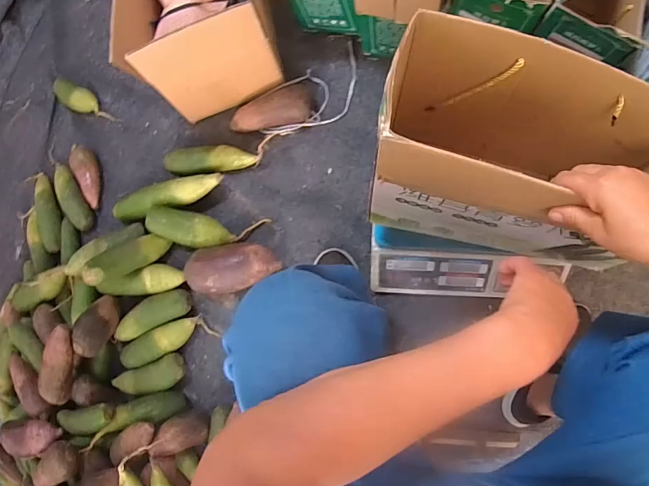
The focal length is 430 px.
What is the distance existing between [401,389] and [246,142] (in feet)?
2.149

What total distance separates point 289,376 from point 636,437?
32.3 cm

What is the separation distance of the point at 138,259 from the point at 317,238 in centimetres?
34.9

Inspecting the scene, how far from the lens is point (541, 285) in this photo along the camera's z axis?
11.64 inches

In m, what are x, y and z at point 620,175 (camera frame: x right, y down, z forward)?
(0.223, -0.056, 0.271)

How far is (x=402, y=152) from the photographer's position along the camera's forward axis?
33.6 centimetres

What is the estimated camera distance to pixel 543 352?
0.263m

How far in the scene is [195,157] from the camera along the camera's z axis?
76.4cm

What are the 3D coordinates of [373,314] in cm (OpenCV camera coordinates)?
(3.9, 5.8, 34.6)

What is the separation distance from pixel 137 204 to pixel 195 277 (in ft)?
0.631

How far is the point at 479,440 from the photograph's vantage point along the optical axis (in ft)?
2.229

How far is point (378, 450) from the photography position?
0.254 meters

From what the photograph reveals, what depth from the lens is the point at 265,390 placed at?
286 mm

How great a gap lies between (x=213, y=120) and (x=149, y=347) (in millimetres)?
445

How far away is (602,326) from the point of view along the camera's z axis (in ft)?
1.674

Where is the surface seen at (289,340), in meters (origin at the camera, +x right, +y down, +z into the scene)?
(-0.025, 0.065, 0.287)

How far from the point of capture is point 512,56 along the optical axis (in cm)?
37.4
